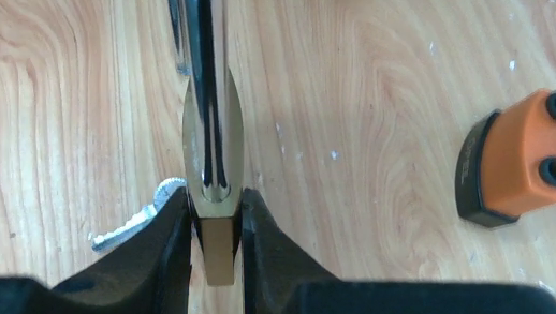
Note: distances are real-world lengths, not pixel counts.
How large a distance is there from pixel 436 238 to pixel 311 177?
0.182 feet

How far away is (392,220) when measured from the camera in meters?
0.19

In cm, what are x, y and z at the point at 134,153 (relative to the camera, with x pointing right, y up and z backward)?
(-5.8, 0.1, -18.2)

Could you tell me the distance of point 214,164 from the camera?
0.10m

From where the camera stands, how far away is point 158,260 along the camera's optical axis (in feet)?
0.28

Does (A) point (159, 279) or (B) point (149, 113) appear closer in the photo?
(A) point (159, 279)

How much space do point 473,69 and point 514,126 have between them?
0.06 metres

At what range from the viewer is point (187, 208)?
0.12 meters

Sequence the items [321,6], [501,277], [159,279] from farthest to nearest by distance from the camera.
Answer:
[321,6] → [501,277] → [159,279]

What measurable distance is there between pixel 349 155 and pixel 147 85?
0.09 m

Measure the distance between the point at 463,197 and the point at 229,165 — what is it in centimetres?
12.3

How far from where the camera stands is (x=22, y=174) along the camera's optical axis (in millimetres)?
171

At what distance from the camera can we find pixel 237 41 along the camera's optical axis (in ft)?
0.68

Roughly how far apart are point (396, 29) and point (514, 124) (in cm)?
7.5

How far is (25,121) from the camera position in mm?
178

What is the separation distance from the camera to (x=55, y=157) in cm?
17.6

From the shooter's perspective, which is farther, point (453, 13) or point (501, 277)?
point (453, 13)

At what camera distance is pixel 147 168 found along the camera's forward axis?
0.593 feet

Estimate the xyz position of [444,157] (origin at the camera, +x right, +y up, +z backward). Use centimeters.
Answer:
(7.1, 0.0, -20.5)

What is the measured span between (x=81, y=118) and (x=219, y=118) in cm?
11.3

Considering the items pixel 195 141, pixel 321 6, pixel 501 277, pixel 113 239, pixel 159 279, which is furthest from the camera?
pixel 321 6

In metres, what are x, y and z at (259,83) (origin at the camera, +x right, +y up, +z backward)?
(-0.009, 0.032, -0.202)

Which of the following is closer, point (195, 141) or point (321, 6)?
point (195, 141)
